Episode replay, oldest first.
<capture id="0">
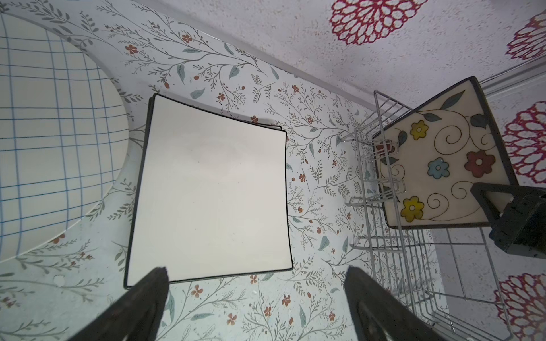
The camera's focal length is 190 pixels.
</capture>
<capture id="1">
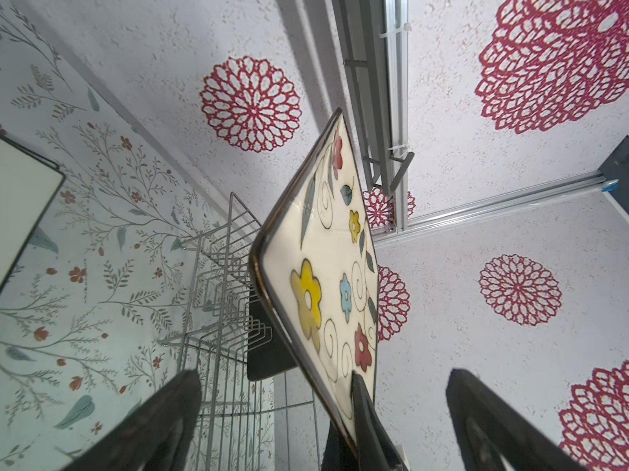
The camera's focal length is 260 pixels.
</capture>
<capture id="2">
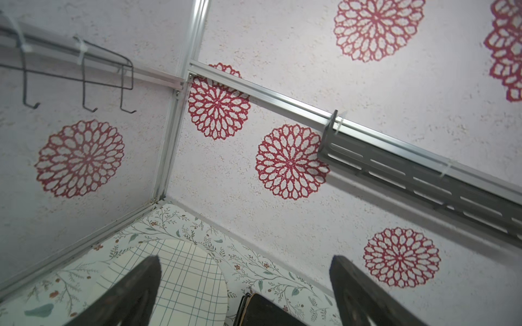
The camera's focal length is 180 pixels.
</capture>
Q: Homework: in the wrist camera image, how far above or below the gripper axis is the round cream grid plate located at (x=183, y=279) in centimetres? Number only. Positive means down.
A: 31.2
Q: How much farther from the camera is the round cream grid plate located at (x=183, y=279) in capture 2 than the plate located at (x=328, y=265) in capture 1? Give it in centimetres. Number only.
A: 22.1
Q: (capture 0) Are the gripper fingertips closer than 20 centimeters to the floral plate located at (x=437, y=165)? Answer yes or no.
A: No.
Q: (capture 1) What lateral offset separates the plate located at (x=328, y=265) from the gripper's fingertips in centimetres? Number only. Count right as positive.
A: 0.5
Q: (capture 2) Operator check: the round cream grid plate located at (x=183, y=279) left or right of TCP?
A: left
